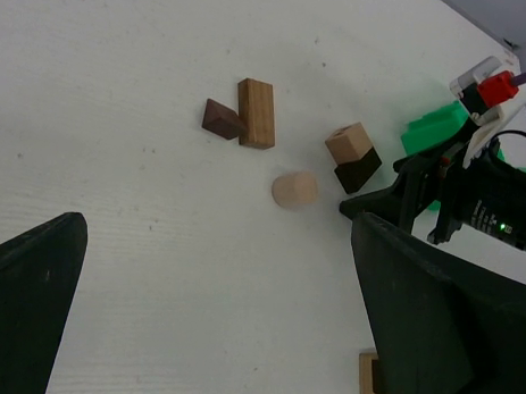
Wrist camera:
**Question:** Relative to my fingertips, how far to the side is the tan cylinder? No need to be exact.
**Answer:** right 6 cm

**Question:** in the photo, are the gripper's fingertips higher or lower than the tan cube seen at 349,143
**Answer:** lower

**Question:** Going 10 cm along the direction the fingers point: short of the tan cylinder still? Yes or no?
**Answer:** yes

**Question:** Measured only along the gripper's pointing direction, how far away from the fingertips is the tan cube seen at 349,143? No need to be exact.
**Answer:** 23 cm

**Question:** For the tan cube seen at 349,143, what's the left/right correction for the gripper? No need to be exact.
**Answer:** right 12 cm

